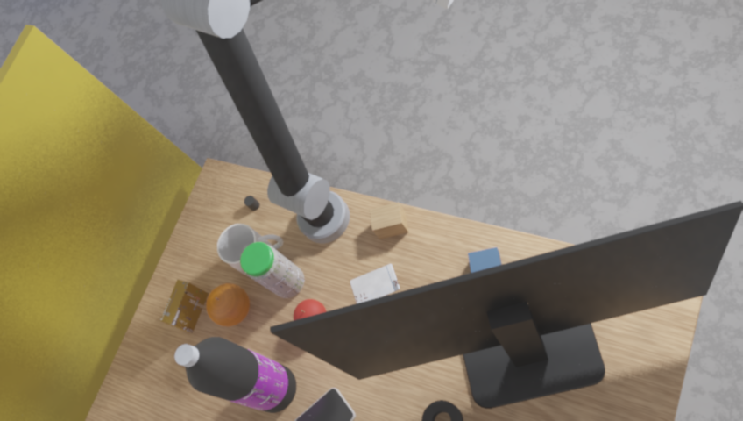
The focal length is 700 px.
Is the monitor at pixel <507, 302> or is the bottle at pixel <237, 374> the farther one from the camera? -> bottle
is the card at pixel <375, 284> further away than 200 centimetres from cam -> no
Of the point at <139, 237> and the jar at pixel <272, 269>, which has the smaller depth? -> jar at pixel <272, 269>
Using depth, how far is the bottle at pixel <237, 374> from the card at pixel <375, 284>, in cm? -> 33
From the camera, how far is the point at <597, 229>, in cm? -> 191
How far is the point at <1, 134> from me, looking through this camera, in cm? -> 119
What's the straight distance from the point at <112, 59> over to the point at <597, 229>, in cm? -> 197
